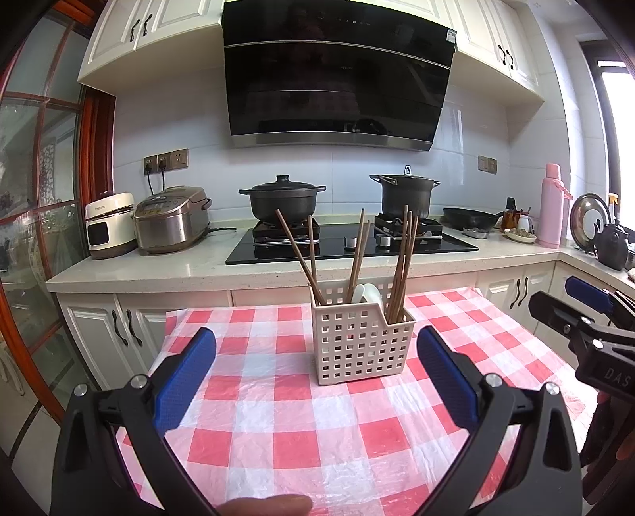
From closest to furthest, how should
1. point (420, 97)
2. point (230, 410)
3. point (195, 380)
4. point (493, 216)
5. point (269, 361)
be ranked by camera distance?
point (195, 380) < point (230, 410) < point (269, 361) < point (420, 97) < point (493, 216)

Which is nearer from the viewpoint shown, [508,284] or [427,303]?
[427,303]

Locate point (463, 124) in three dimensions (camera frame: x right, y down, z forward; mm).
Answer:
(841, -783, 1056)

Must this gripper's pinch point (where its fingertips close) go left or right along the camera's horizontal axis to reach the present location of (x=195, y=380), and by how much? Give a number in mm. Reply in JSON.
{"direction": "left", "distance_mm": 51}

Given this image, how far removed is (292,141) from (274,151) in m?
0.12

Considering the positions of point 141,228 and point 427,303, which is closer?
point 427,303

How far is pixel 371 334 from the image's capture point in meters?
0.33

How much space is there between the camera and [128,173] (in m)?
0.94

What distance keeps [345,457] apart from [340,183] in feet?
3.51

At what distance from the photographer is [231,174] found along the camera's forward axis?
3.379 feet

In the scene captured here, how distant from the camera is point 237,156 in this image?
1.01m

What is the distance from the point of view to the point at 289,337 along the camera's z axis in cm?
47.6

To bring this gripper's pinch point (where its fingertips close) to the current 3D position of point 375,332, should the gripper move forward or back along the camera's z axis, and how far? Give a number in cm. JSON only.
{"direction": "forward", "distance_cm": 19.5}

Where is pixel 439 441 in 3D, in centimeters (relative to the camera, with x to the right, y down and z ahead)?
(16.0, 23.4, 22.4)

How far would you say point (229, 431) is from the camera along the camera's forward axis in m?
0.26

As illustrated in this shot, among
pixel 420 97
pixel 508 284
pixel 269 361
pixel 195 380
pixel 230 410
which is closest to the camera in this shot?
pixel 195 380

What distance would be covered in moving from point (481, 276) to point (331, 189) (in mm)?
748

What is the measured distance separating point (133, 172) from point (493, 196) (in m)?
2.07

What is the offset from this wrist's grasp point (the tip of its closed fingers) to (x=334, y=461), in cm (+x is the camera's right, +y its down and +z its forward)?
(2.2, 20.4, 8.9)

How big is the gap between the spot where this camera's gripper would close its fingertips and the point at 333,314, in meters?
0.18

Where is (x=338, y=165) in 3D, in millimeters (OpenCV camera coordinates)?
(103, -446, 1078)

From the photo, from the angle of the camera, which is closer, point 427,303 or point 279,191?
point 427,303

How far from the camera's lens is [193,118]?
2.985 feet

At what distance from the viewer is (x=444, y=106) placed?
1.02 meters

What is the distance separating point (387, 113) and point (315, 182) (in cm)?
45.9

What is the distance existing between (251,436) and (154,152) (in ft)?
4.10

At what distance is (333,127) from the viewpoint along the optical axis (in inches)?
35.65
